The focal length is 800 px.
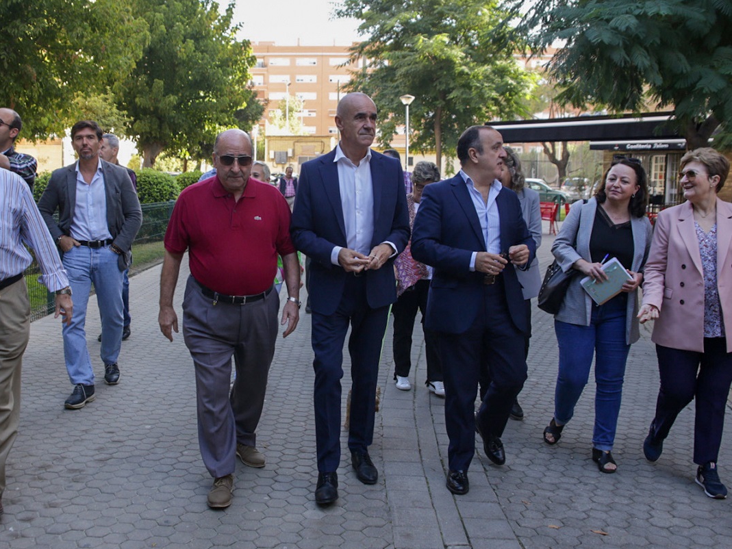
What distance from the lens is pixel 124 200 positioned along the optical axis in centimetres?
631

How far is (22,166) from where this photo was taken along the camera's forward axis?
5.55m

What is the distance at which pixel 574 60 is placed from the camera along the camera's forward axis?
6.62 meters

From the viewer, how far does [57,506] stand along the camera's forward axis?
13.0ft

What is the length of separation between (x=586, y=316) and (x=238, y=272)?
2.10m

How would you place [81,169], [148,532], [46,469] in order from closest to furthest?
[148,532], [46,469], [81,169]

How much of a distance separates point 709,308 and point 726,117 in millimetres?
3129

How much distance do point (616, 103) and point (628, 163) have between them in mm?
2916

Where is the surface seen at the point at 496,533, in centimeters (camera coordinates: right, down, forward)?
(61, 122, 384)

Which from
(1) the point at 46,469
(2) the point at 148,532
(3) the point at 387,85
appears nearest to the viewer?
(2) the point at 148,532

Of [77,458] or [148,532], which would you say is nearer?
[148,532]

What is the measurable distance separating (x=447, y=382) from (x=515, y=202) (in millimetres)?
1056

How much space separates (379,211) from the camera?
427cm

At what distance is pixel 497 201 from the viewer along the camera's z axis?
4.42 meters

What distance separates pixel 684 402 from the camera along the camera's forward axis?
4684mm

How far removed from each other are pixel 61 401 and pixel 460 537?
3393 millimetres

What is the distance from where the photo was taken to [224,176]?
4.02m

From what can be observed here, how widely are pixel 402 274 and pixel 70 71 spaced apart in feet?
55.4

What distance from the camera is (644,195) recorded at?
16.1 ft

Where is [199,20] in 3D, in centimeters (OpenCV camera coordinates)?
(-685, -1048, 3219)

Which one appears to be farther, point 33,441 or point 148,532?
point 33,441

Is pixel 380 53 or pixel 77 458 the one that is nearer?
pixel 77 458

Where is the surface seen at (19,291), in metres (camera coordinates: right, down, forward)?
(-1.80, 0.09, 4.02)
